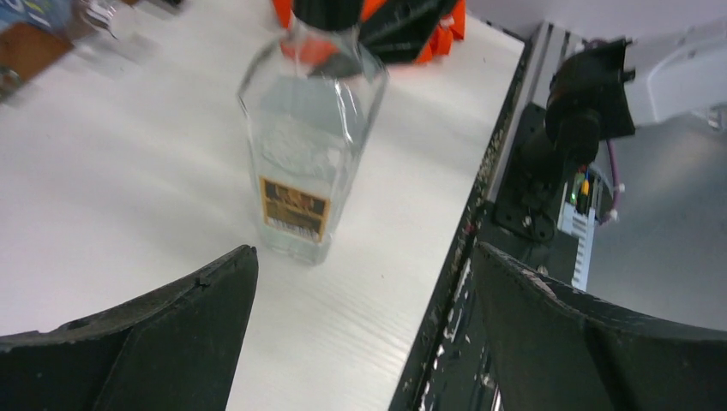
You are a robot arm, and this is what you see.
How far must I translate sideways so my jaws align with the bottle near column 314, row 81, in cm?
Close to 2 cm to the left.
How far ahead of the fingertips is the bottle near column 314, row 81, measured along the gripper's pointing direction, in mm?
64 mm more.
